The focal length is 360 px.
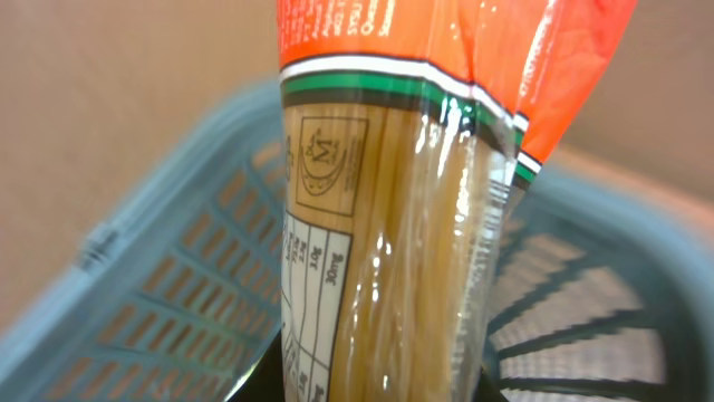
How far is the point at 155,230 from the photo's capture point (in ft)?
0.705

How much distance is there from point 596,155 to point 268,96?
0.480 m

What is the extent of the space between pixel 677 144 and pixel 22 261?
28.46 inches

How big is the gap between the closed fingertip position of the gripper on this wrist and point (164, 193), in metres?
0.166

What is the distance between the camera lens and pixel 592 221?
176 millimetres

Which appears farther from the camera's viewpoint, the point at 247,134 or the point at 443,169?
the point at 247,134

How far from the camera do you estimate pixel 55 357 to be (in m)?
0.199

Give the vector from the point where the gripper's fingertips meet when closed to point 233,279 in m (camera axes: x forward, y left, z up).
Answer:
(0.212, 0.105, -0.032)

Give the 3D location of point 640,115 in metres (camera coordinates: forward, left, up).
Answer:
(0.435, -0.342, 0.105)

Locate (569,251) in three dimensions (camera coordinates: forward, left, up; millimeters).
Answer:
(202, -118, -28)

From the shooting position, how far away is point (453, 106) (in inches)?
2.82

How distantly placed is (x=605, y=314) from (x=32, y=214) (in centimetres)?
47.9

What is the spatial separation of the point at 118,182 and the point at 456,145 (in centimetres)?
39.9

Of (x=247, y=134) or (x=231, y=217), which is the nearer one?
(x=247, y=134)

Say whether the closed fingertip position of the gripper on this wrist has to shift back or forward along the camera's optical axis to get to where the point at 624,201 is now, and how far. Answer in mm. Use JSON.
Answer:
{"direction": "forward", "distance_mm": 78}

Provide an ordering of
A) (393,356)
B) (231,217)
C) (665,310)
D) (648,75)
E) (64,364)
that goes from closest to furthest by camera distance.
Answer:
(393,356)
(665,310)
(64,364)
(231,217)
(648,75)

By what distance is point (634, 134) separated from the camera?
0.457m

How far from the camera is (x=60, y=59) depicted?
36.8 cm

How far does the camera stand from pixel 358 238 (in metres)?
0.071

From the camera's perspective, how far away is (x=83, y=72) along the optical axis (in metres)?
0.371

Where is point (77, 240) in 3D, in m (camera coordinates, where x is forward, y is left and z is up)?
(0.356, 0.279, -0.038)

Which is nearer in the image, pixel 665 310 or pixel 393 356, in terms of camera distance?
pixel 393 356

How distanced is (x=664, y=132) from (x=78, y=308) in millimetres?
592

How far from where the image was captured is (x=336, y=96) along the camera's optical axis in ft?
0.242

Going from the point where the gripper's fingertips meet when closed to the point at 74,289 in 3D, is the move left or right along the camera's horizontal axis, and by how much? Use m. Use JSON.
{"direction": "left", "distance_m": 0.153}

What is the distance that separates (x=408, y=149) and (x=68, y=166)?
417 mm

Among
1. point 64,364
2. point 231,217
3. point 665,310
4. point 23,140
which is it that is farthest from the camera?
point 23,140
